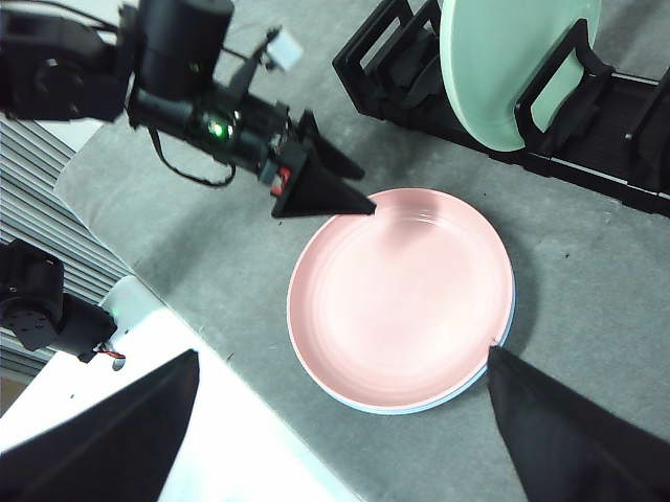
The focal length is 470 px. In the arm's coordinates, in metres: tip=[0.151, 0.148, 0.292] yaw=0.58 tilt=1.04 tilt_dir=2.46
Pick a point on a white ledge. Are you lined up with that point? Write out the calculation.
White ledge: at (225, 460)
Going straight down, the gripper lands at: (517, 493)
Error right in the picture ~ -0.250 m
Error up in the picture ~ 0.036 m
Picture right, in the arm's axes = (cos(yaw), sin(yaw)) = (cos(0.58), sin(0.58)) = (0.836, 0.548)
Picture up, in the arm's axes = (-sin(yaw), cos(yaw)) = (-0.548, 0.836)
Move = error right * picture right + error up * picture up = -0.250 * (0.836, 0.548) + 0.036 * (-0.548, 0.836) = (-0.229, -0.107) m
Target = tip + move = (0.151, 0.148) + (-0.229, -0.107) = (-0.078, 0.041) m
Length of the move = sqrt((-0.229)**2 + (-0.107)**2) = 0.253 m
Lined up (within 0.02 m)? 0.253 >= 0.02, so no
